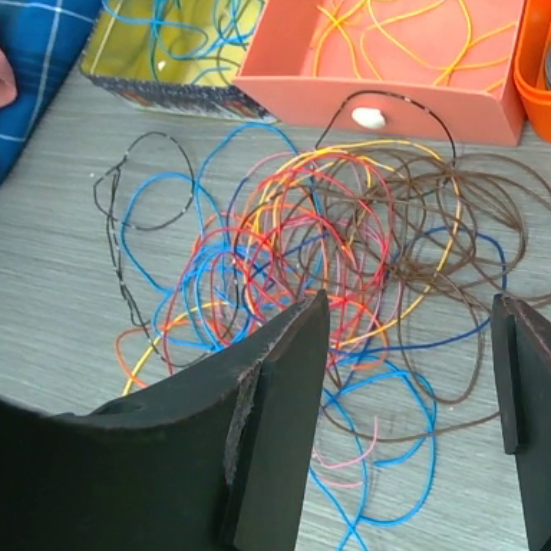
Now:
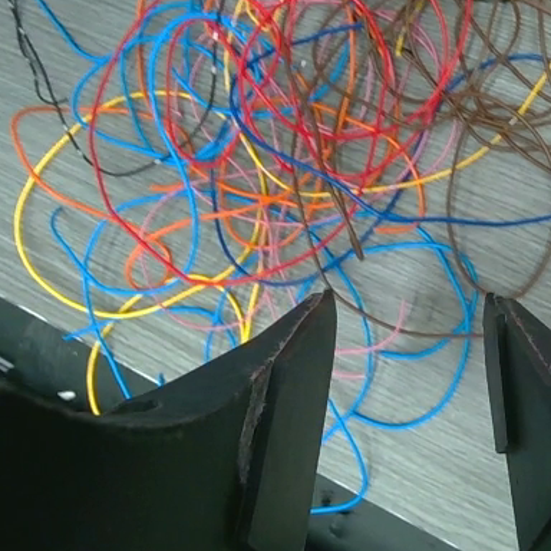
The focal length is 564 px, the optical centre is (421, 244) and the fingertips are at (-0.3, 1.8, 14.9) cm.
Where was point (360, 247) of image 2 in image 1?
[347, 385]
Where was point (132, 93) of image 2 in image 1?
[191, 309]
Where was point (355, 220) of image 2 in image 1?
[342, 366]
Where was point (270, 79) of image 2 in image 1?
[275, 280]
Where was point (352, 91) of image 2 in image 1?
[328, 277]
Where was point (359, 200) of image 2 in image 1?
[343, 351]
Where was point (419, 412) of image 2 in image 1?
[409, 507]
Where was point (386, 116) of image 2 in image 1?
[352, 289]
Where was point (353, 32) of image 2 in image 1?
[323, 238]
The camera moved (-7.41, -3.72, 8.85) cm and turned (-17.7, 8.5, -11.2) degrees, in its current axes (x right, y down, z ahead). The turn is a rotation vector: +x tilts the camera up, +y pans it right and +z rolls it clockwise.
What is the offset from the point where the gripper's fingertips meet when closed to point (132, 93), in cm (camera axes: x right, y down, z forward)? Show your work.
In image 1: (191, 309)
Lens distortion: small
Corrected for the turn = (191, 309) rotated by (17.7, -8.5, 11.2) degrees = (87, 72)
Disparity in x = 87 - 132 = -45 px
Pixels from centre = 87 - 421 = -334 px
Depth = (focal length * move right - pixels from centre * move ahead) / disparity = (564 * (-7.41) - (-334) * 8.85) / (-45) = (-4179.24 - (-2955.9)) / (-45) = -1223.34 / (-45) = 27.2 cm
Right of the camera = (x - centre x) * depth / focal length = (132 - 421) * 27.2 / 564 = -13.9 cm
Down from the camera = (y - centre y) * depth / focal length = (93 - 244) * 27.2 / 564 = -7.3 cm
From the fingertips = (right, down, depth) - fingertips = (-13.9, -7.3, 27.2) - (-0.3, 1.8, 14.9) = (-13.6, -9.1, 12.3) cm
Would the fingertips close on that exact spot? no
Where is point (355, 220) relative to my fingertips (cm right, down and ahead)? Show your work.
In image 1: (342, 366)
Lens distortion: small
Corrected for the turn = (342, 366) rotated by (17.7, -8.5, 11.2) degrees = (250, 165)
Disparity in x = 250 - 355 = -105 px
Pixels from centre = 250 - 421 = -171 px
Depth = (focal length * move right - pixels from centre * move ahead) / disparity = (564 * (-7.41) - (-171) * 8.85) / (-105) = (-4179.24 - (-1513.35)) / (-105) = -2665.89 / (-105) = 25.4 cm
Right of the camera = (x - centre x) * depth / focal length = (355 - 421) * 25.4 / 564 = -3.0 cm
Down from the camera = (y - centre y) * depth / focal length = (220 - 244) * 25.4 / 564 = -1.1 cm
From the fingertips = (right, down, depth) - fingertips = (-3.0, -1.1, 25.4) - (-0.3, 1.8, 14.9) = (-2.7, -2.9, 10.5) cm
Would the fingertips close on that exact spot? no
